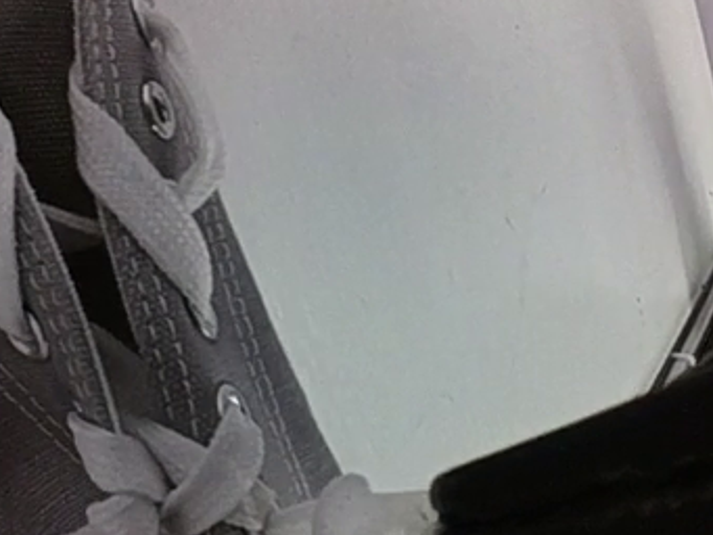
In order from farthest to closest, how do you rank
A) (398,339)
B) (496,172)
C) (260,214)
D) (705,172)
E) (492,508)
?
(705,172), (496,172), (398,339), (260,214), (492,508)

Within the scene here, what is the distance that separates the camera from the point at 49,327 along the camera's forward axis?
9.2 cm

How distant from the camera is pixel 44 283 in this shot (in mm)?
89

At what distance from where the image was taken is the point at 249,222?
185 mm

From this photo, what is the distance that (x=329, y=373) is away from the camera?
201mm

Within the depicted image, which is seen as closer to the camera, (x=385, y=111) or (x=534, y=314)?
(x=385, y=111)

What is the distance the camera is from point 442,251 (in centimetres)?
24.6

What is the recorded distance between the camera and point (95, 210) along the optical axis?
0.10 metres

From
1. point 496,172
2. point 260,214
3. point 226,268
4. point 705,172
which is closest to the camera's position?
point 226,268

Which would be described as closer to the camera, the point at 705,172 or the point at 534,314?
the point at 534,314

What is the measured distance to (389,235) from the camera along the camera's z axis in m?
0.23

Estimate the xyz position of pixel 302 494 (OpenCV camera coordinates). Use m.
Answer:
(-0.009, 0.037, 0.112)

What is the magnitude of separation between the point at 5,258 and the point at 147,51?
3.9 centimetres

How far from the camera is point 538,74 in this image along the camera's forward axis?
310mm

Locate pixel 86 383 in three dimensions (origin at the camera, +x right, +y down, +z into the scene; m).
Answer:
(-0.036, 0.015, 0.090)

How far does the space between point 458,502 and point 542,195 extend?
26.1cm

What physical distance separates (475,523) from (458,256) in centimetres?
19.7

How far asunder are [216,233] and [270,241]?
0.07m

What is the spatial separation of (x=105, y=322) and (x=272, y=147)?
0.11 metres

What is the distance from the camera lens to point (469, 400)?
25.2 cm

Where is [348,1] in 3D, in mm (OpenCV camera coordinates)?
(-4, -85, 218)

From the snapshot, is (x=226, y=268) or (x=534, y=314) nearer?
(x=226, y=268)

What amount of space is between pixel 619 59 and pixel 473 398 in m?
0.25
